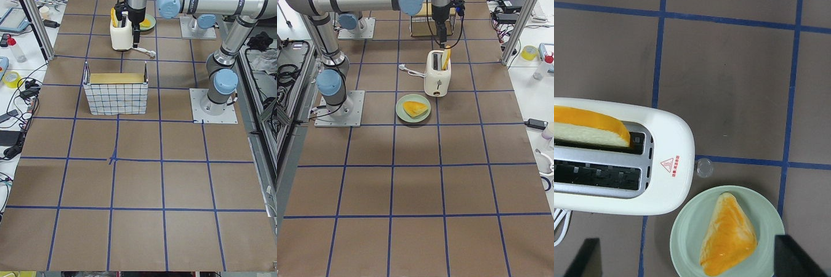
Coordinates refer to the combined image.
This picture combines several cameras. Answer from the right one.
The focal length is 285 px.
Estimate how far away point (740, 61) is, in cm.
50.0
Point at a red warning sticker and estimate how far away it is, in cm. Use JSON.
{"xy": [668, 164], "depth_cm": 33.3}
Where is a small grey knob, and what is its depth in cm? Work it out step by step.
Position in the image: (704, 168)
Edges: (703, 157), (703, 178)
Size in the image = 178 - 157 = 21 px
Physical size ≈ 2.5 cm
Distance from the camera = focal length · physical size / size in the image = 285 · 2.5 / 21 = 33.9 cm
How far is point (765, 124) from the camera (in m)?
0.51
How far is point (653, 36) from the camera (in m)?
0.49
